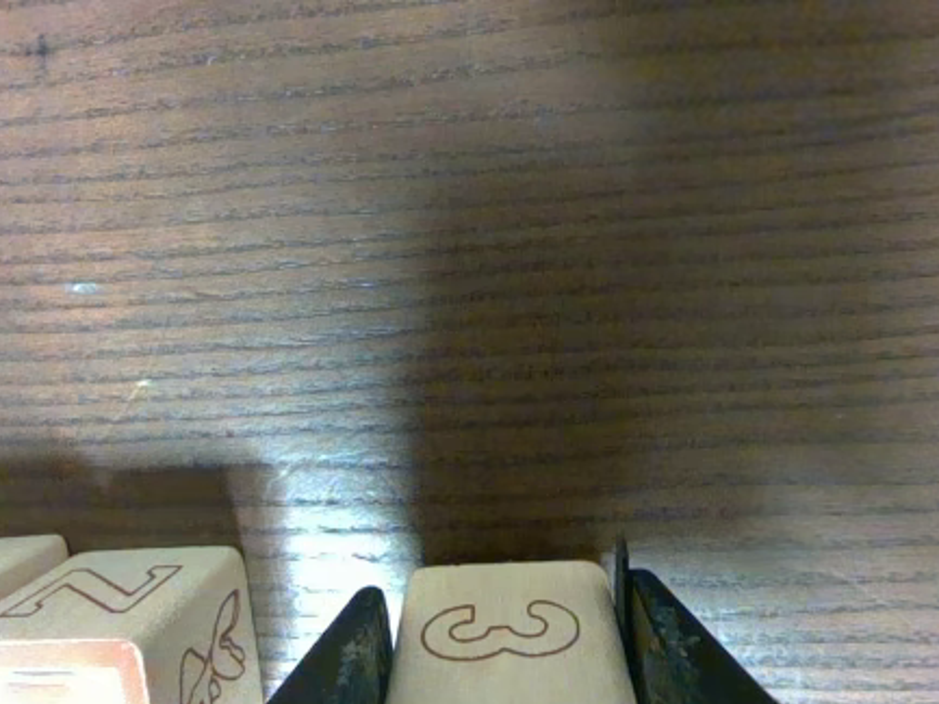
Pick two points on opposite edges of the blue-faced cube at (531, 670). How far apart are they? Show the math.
True size ~ 2.7 cm
Endpoints: (393, 670), (627, 670)
Apparent size = 627 - 393 = 234 px
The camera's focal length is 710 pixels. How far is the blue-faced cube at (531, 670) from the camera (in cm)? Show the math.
Depth = focal length * true size / apparent size = 710 * 2.7 / 234 = 8.2 cm
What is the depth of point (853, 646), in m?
0.108
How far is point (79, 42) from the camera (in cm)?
10.4
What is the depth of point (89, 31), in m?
0.104
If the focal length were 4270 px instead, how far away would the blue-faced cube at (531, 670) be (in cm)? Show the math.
Depth = focal length * true size / apparent size = 4270 * 2.7 / 234 = 49.3 cm
